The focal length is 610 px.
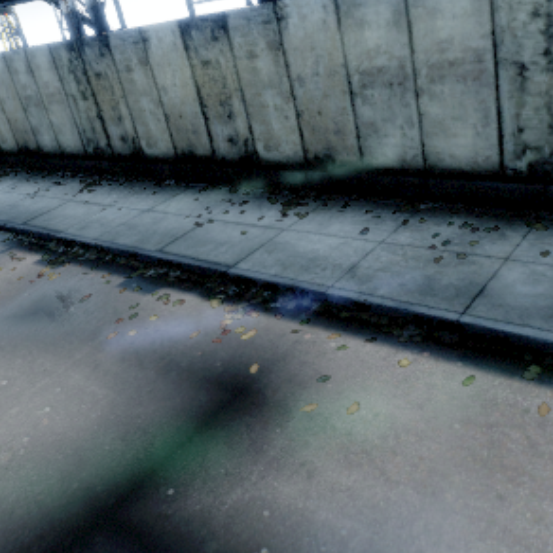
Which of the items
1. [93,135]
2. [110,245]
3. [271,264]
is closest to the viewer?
[271,264]

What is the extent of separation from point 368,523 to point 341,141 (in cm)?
690

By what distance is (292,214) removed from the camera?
34.8ft

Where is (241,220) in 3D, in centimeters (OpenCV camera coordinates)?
(-63, -104, 1089)

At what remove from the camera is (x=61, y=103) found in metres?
15.4

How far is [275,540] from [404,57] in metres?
6.91

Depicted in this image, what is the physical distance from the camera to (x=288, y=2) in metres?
9.67

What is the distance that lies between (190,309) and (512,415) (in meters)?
4.67

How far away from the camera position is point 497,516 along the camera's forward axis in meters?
4.86

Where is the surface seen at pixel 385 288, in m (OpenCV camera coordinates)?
(1.39, 0.13, 7.78)

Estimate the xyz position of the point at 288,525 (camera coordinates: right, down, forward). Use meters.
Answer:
(0.10, 2.05, 5.19)

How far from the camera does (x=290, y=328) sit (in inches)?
307

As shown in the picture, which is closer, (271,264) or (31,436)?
(31,436)

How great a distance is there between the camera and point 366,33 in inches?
358

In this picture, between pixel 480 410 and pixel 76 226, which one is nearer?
pixel 480 410

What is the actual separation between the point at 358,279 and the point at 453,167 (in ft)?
8.70

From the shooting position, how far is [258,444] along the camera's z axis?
240 inches

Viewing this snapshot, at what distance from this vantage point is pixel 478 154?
8.95 metres

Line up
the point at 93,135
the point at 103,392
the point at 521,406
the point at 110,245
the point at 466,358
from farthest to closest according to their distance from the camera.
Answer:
the point at 93,135, the point at 110,245, the point at 103,392, the point at 466,358, the point at 521,406

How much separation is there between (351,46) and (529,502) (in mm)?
7050

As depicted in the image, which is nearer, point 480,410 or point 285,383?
point 480,410

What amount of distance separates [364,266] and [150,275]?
373 centimetres

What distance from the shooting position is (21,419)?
7.30 m
